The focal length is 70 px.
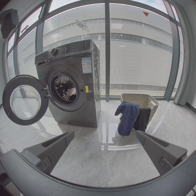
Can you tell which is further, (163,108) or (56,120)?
(163,108)

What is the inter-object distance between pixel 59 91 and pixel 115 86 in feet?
3.324

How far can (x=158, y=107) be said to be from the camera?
95.0 cm

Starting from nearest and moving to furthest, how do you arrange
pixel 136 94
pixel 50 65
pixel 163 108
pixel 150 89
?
pixel 50 65 < pixel 136 94 < pixel 163 108 < pixel 150 89

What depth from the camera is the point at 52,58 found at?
0.422 meters

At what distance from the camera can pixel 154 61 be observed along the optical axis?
0.934 metres

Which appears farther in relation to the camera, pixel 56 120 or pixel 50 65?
pixel 56 120

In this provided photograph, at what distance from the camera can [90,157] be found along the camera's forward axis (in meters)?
0.451

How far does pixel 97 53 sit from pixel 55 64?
0.387m

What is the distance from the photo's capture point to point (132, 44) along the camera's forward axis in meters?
0.877

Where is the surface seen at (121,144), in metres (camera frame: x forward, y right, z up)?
(0.533, 0.222, -0.452)

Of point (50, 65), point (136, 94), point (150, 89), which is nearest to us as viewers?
point (50, 65)

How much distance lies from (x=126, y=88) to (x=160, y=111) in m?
0.782

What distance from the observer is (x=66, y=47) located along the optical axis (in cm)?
38.3

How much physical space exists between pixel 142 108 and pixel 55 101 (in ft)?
2.793

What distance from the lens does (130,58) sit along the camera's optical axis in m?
1.003

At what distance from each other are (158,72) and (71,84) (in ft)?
5.412

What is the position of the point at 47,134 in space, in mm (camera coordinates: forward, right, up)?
(636, -623, -447)

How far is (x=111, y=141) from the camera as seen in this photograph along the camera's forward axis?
1.875 feet

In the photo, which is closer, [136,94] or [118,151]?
[118,151]

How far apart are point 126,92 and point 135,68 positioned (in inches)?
21.22

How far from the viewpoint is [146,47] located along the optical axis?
0.846 meters

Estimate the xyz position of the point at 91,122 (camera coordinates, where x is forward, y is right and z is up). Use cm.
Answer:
(69.6, -7.6, -26.8)
